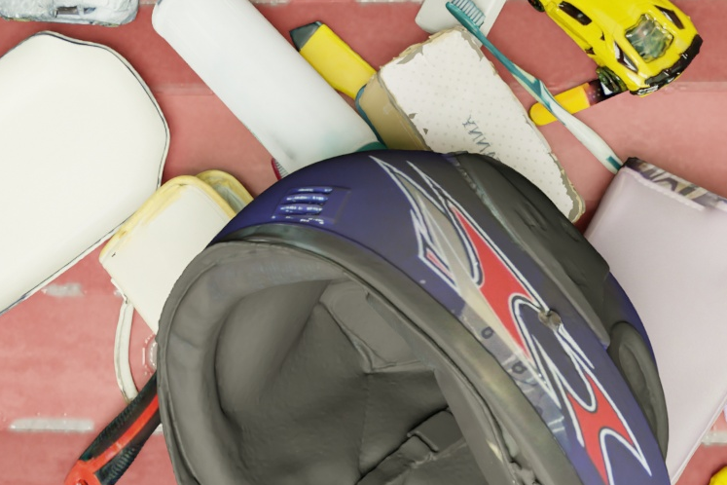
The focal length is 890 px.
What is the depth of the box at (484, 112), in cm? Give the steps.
Edges: (440, 31), (575, 221)
True span ~ 16.7 cm
Apparent span = sqrt((575 - 440)**2 + (221 - 31)**2) = 233 px
Depth = focal length * true span / apparent span = 890 * 16.7 / 233 = 63.8 cm
